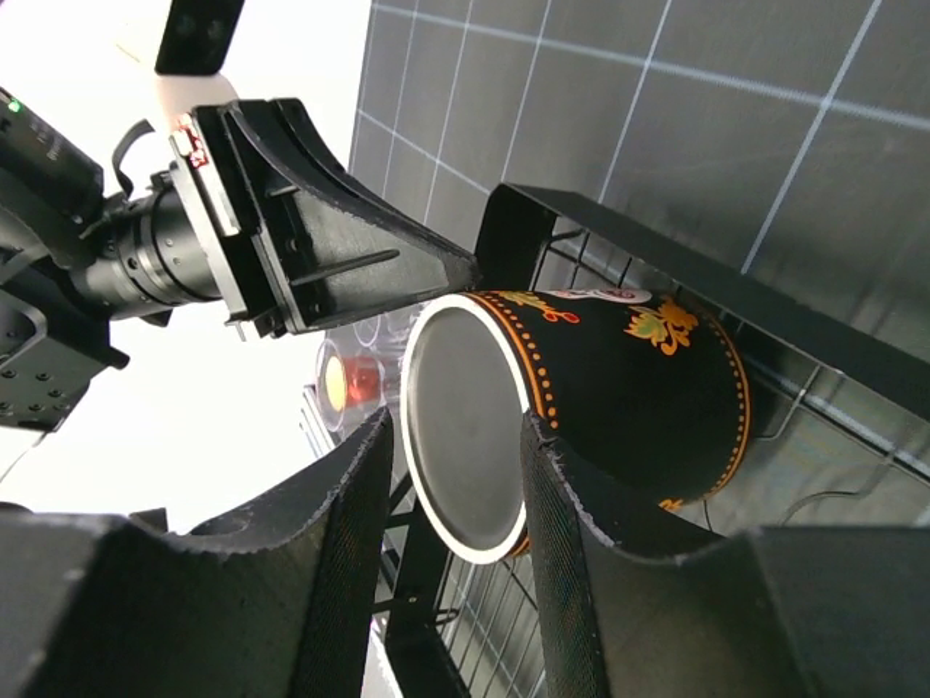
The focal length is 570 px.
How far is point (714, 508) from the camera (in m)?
0.280
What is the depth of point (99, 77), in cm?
57.7
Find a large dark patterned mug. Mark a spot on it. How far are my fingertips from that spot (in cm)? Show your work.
Where the fingertips would meet: at (456, 417), depth ≈ 14.9 cm
Large dark patterned mug: at (628, 370), depth ≈ 20.2 cm
Forward = object depth - fingertip depth = 20.2 - 14.9 = 5.3 cm
Right of the fingertips ≈ 6.0 cm
Down from the fingertips ≈ -1.0 cm
Distance = √(forward² + right² + down²) = √(5.3² + 6.0² + (-1.0)²) = 8.1 cm
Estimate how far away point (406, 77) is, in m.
0.547
